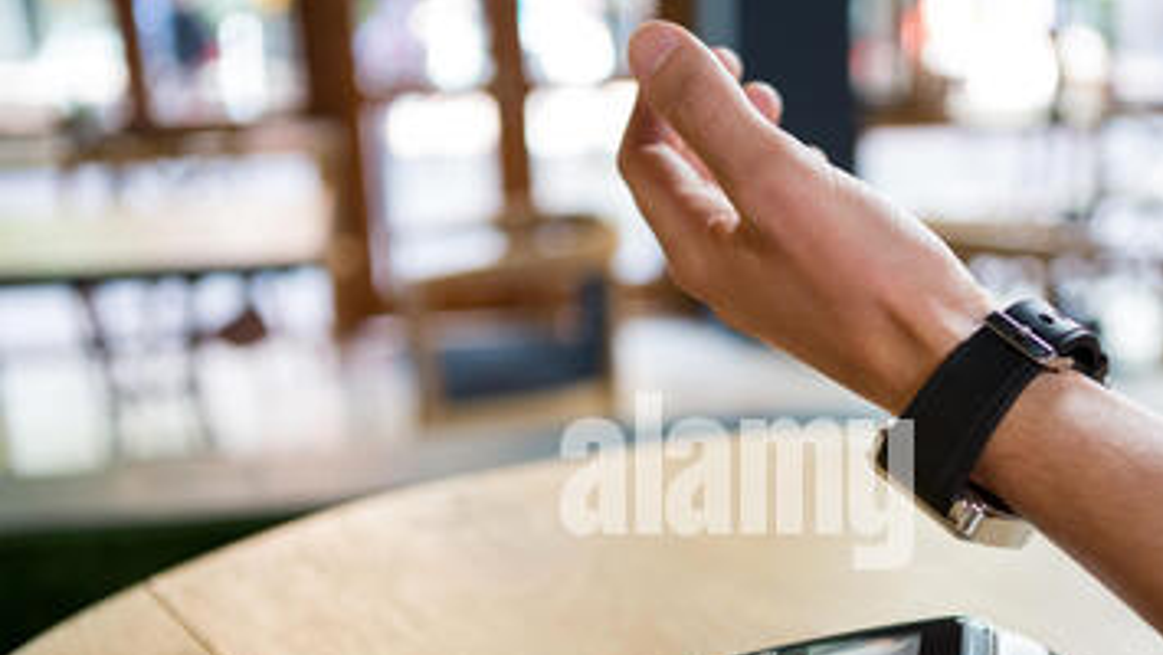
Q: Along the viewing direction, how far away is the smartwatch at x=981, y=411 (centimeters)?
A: Approx. 57.6 centimeters.
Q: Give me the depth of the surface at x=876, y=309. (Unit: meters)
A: Approx. 0.589 meters.
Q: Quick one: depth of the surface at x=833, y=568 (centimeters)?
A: Approx. 84.7 centimeters.
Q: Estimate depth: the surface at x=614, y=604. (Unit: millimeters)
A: Approx. 810 millimeters.
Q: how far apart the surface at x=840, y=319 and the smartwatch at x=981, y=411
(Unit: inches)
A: Approx. 2.0 inches.
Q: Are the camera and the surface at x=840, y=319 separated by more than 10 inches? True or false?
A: True.
